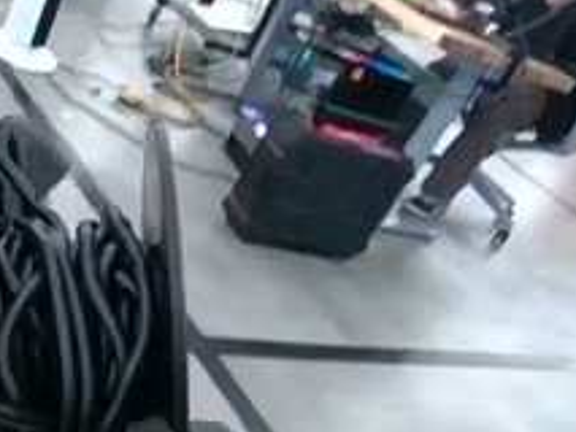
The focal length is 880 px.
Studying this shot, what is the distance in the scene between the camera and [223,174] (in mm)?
3172

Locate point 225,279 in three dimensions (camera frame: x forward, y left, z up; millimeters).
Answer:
(2494, 182, -181)

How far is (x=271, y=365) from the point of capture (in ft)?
7.254

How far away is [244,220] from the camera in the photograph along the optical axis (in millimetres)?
2775

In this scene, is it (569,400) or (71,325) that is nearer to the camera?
(71,325)

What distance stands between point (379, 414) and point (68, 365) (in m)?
2.242

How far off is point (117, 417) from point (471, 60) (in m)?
3.011

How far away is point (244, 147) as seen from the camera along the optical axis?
3.216 metres

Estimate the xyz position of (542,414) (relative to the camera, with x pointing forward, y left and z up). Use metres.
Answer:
(2.755, -0.737, -0.599)

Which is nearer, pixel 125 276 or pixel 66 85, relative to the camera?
pixel 125 276

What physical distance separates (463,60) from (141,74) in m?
1.269

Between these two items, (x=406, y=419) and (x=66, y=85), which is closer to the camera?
(x=406, y=419)

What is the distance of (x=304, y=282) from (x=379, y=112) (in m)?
0.803

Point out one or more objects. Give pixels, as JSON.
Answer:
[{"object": "cords", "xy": [28, 352]}]

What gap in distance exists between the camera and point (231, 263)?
2.598m

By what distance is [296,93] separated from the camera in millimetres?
3446

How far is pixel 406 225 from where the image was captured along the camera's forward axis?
11.601ft

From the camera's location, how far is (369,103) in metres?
3.237
